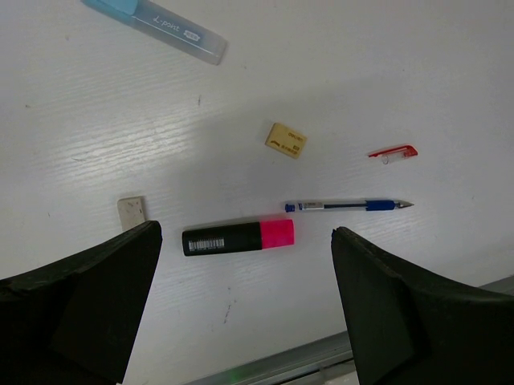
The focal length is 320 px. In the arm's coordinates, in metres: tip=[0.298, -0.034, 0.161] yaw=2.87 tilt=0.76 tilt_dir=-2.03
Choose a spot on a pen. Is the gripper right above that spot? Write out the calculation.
Pen: pixel (347, 205)
Where the gripper would land: (224, 191)
Offset right in the image ~ 0.123 m
Offset up in the image ~ -0.017 m
Image right, in the arm's axes = (cos(yaw), sin(yaw)) = (cos(2.87), sin(2.87)) = (-0.963, 0.268)
Image up, in the arm's axes = (-sin(yaw), cos(yaw)) = (-0.268, -0.963)
Move = offset right * image right + offset up * image up = 0.123 * (-0.963, 0.268) + (-0.017) * (-0.268, -0.963) = (-0.114, 0.049) m
New position = tip + move = (0.298, -0.034) + (-0.114, 0.049) = (0.184, 0.015) m
Length of the move = sqrt((-0.114)**2 + 0.049**2) = 0.124 m
Lined up (within 0.02 m)? 0.124 >= 0.02, so no
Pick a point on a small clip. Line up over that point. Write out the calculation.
Small clip: pixel (393, 151)
Where the gripper would land: (224, 191)
Offset right in the image ~ 0.170 m
Offset up in the image ~ 0.037 m
Image right, in the arm's axes = (cos(yaw), sin(yaw)) = (cos(2.87), sin(2.87)) = (-0.963, 0.268)
Image up, in the arm's axes = (-sin(yaw), cos(yaw)) = (-0.268, -0.963)
Move = offset right * image right + offset up * image up = 0.170 * (-0.963, 0.268) + 0.037 * (-0.268, -0.963) = (-0.174, 0.010) m
New position = tip + move = (0.298, -0.034) + (-0.174, 0.010) = (0.124, -0.024) m
Length of the move = sqrt((-0.174)**2 + 0.010**2) = 0.174 m
Lined up before the move (within 0.02 m)? 0.174 >= 0.02, so no
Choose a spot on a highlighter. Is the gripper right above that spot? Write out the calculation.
Highlighter: pixel (238, 237)
Where the gripper would land: (224, 191)
Offset right in the image ~ 0.011 m
Offset up in the image ~ -0.043 m
Image right, in the arm's axes = (cos(yaw), sin(yaw)) = (cos(2.87), sin(2.87)) = (-0.963, 0.268)
Image up, in the arm's axes = (-sin(yaw), cos(yaw)) = (-0.268, -0.963)
Move = offset right * image right + offset up * image up = 0.011 * (-0.963, 0.268) + (-0.043) * (-0.268, -0.963) = (0.001, 0.044) m
New position = tip + move = (0.298, -0.034) + (0.001, 0.044) = (0.299, 0.010) m
Length of the move = sqrt(0.001**2 + 0.044**2) = 0.044 m
Lined up (within 0.02 m)? 0.044 >= 0.02, so no
